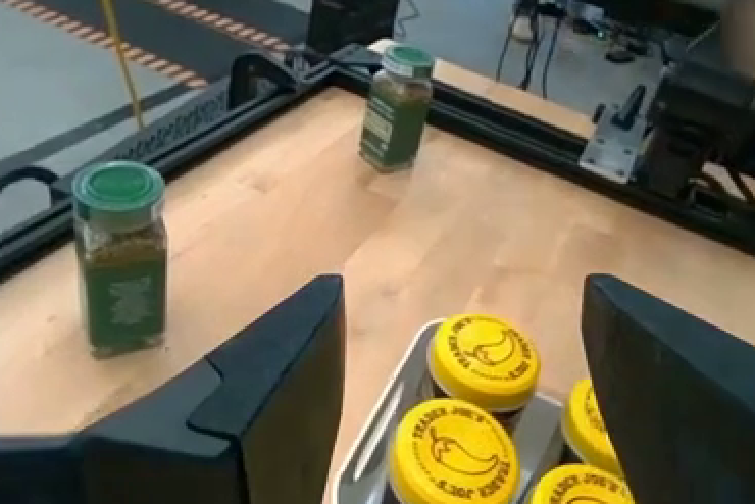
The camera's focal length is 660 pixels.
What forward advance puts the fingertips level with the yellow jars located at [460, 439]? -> Something like 0.104 meters.
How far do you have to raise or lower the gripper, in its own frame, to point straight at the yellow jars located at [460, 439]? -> It's 0.113 meters down.
